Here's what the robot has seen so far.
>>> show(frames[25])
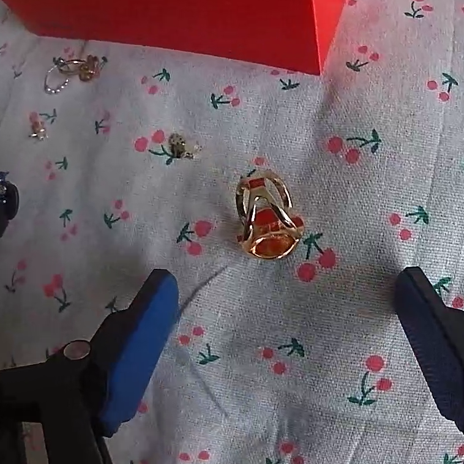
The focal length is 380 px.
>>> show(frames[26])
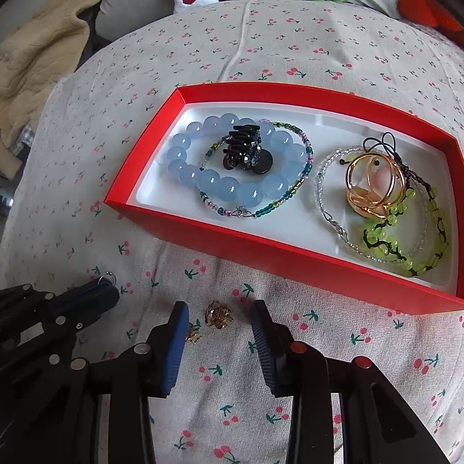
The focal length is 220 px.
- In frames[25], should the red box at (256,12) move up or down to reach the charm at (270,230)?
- down
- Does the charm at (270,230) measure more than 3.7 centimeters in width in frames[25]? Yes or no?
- no
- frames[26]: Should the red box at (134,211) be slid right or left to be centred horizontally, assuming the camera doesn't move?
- right
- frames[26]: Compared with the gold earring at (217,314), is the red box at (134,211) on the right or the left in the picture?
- left
